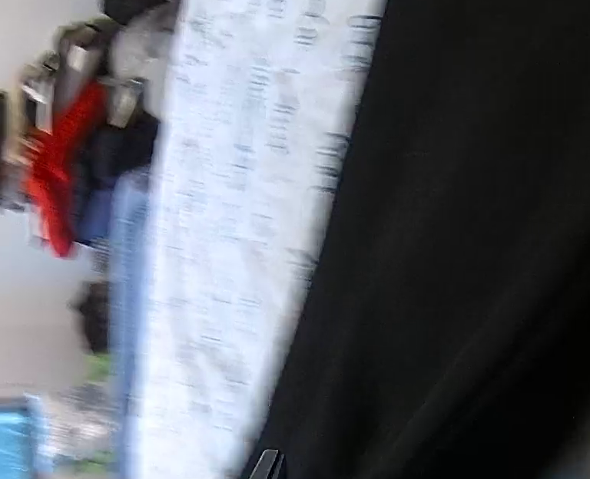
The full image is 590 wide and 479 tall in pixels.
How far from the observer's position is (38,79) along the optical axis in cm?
208.2

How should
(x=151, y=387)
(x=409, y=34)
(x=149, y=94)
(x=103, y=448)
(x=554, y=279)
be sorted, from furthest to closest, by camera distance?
(x=103, y=448)
(x=149, y=94)
(x=151, y=387)
(x=409, y=34)
(x=554, y=279)

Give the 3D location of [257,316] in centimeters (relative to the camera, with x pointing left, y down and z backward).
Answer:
(2.2, 4.5, -33.2)

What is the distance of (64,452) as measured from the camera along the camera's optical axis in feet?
8.07

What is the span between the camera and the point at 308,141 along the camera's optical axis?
26.1 centimetres

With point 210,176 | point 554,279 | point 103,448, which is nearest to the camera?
point 554,279

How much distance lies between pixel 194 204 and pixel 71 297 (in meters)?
2.96

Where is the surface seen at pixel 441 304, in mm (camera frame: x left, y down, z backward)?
(-34, 15, -129)

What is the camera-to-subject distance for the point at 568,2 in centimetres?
9.7

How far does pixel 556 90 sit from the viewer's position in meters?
0.10

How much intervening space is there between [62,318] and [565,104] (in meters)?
3.51

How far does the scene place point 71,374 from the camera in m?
3.08

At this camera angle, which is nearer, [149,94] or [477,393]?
[477,393]

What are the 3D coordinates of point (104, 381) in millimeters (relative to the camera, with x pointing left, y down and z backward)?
(948, 674, -2660)

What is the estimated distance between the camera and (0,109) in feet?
7.42

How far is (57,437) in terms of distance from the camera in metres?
2.49

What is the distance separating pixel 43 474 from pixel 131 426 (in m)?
1.49

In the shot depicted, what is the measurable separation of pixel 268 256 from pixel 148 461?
0.76 m

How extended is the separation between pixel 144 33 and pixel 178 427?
180.7 cm

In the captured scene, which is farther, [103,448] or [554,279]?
[103,448]

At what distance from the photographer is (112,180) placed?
2002mm

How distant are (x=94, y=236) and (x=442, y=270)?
2205mm

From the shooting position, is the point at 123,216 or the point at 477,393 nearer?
the point at 477,393
